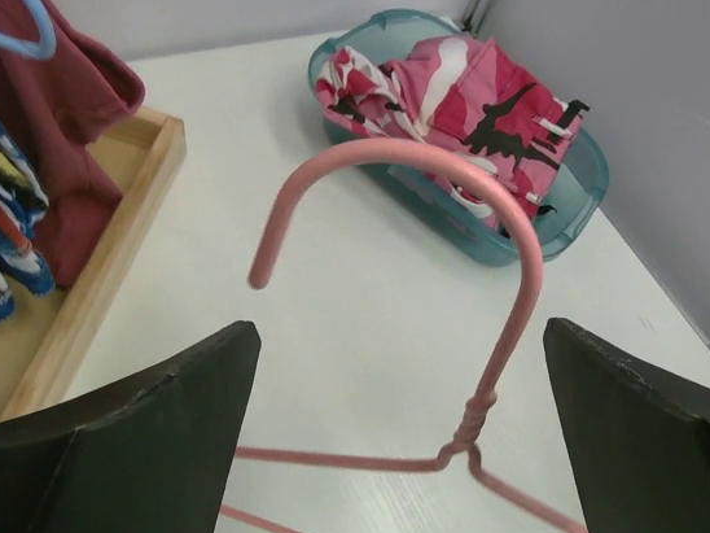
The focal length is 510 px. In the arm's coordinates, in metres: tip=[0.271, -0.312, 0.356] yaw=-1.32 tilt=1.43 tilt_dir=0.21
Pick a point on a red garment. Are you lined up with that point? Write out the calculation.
Red garment: at (57, 103)
Where the gripper would land, going straight down: (287, 491)
Gap right in the image ≈ -0.183 m
Gap up in the image ≈ 0.190 m
Image right, in the arm's axes = (cos(yaw), sin(yaw)) = (cos(-1.32), sin(-1.32)) = (0.248, -0.969)
Image up, in the arm's axes = (-sin(yaw), cos(yaw)) = (0.969, 0.248)
Move = gap right × image right + gap up × image up = -0.183 × (0.248, -0.969) + 0.190 × (0.969, 0.248) = (0.139, 0.224) m
Goal = tip + move = (0.271, -0.312) + (0.139, 0.224) = (0.410, -0.088) m
Distance to move = √(0.139² + 0.224²) = 0.264 m
Lined up (within 0.02 m)? 0.264 ≥ 0.02, so no
